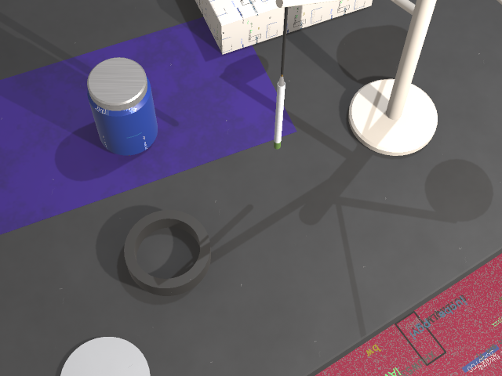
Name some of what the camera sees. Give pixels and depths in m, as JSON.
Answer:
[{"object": "pen", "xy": [279, 112], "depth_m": 0.846}]

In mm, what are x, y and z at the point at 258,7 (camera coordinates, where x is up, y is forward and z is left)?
(236, 1049, -10)

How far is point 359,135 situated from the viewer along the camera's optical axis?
1013 mm

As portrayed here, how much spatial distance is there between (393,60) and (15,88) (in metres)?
0.506

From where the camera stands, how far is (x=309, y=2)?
71.4 cm

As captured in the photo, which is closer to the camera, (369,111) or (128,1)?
(369,111)

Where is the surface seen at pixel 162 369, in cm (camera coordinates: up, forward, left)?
(-19.9, 88.0, 9.7)

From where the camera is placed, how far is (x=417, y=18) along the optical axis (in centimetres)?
85.5

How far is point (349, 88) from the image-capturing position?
106.2 cm

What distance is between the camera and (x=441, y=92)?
106.0 cm

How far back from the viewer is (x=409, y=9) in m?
0.862

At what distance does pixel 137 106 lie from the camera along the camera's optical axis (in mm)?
930

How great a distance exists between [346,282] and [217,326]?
0.157 m

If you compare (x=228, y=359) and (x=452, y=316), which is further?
(x=452, y=316)

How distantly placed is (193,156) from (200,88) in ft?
0.341

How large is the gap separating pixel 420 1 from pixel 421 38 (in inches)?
2.24

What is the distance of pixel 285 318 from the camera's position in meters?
0.909

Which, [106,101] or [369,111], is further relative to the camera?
[369,111]
